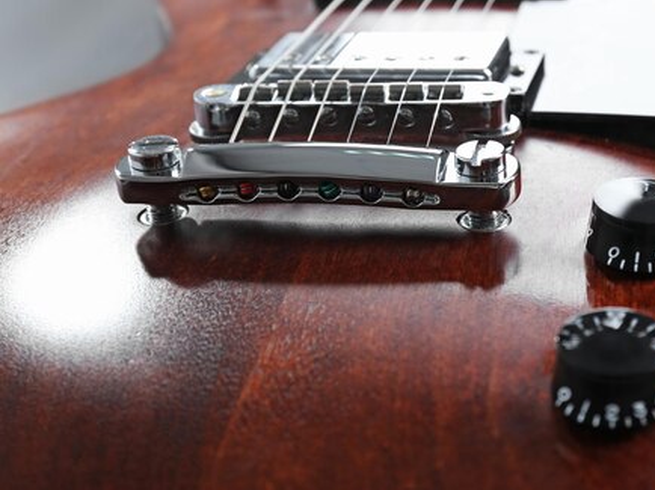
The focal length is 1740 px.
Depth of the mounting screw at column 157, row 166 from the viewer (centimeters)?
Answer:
about 44.6 centimeters
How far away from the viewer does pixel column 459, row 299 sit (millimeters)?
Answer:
about 413 millimeters
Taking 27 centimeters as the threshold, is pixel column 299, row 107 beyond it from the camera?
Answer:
yes
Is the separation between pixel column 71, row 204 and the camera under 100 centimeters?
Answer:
yes
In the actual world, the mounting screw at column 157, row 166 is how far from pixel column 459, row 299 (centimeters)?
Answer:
about 9.0 centimeters
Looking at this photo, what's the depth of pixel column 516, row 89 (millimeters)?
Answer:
about 493 millimeters
